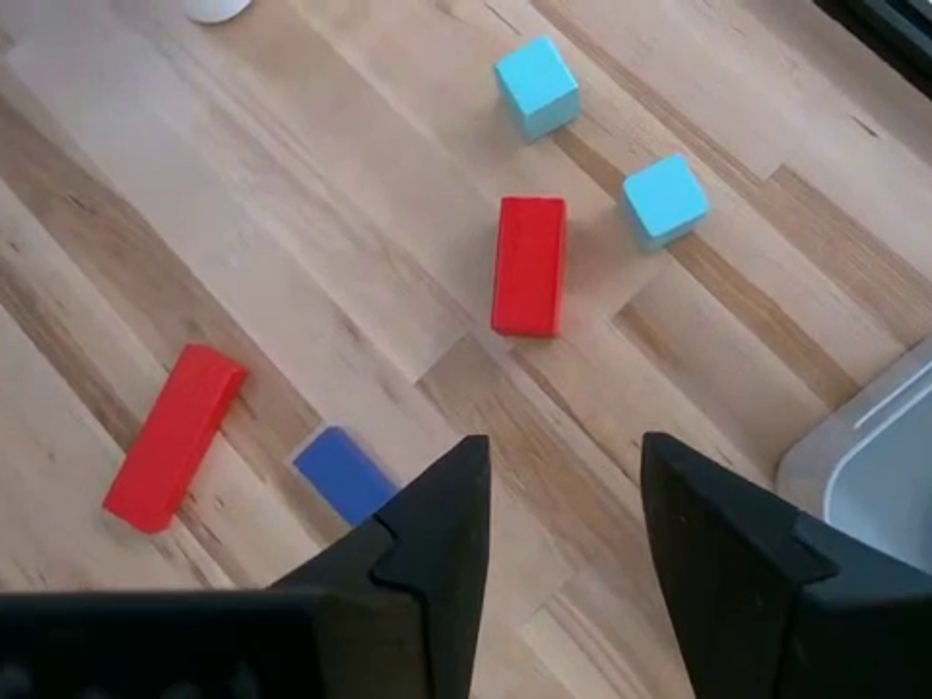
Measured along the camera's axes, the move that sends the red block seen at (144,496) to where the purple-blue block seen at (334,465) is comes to 9 centimeters right, 2 centimeters up and 0 centimeters back.
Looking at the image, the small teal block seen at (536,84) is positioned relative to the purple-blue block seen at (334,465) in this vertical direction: up.
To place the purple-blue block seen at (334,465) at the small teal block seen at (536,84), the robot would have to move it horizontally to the right in the image.
